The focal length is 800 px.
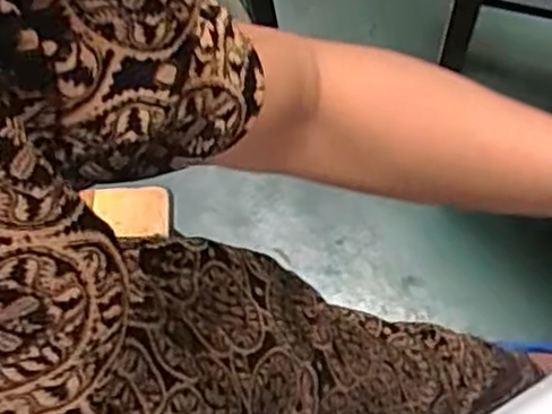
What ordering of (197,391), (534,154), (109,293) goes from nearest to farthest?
(109,293), (534,154), (197,391)

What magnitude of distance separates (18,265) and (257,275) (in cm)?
37.8

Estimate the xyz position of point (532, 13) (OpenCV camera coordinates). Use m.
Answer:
(0.428, -0.324, 1.269)

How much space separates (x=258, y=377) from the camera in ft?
1.83

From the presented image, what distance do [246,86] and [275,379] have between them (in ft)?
1.01

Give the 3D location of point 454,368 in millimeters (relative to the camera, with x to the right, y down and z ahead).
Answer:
(199, 178, 884)

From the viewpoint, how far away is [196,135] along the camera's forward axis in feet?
1.01

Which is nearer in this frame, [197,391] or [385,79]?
[385,79]

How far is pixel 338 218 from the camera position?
131.3cm

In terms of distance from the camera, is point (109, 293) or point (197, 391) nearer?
point (109, 293)

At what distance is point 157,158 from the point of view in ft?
1.02

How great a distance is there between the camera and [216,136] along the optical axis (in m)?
0.31

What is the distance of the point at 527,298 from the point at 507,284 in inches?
1.50

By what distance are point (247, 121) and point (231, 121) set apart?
15 millimetres

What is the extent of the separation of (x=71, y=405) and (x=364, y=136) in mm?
167

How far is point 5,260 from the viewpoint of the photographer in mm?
240

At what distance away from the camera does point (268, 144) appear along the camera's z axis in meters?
0.39

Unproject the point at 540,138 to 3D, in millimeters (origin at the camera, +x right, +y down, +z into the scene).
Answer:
(123, -32, 357)

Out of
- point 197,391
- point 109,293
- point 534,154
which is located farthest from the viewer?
point 197,391

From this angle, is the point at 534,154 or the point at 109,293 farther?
the point at 534,154

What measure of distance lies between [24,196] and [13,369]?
2.96 inches

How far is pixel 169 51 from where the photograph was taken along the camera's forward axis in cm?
24.8

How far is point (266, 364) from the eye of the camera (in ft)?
1.86
